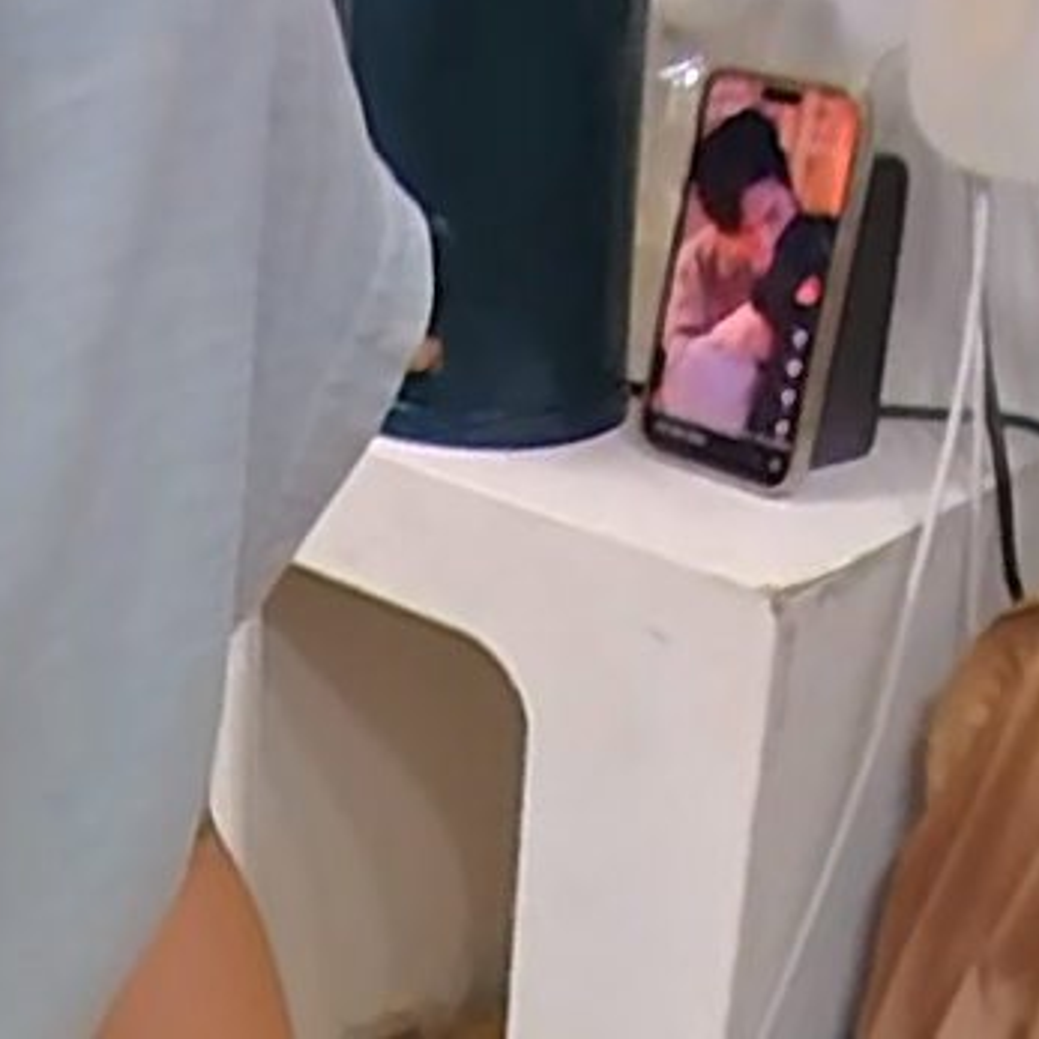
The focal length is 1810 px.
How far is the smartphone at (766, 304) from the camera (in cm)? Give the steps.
Edges: (793, 79), (718, 473)
Actual span across the line of sight: about 16.2 cm
Apparent span = sqrt((793 - 718)^2 + (473 - 79)^2) = 401 px
Distance from the camera = focal length * actual span / apparent span = 1810 * 16.2 / 401 = 73.1 cm
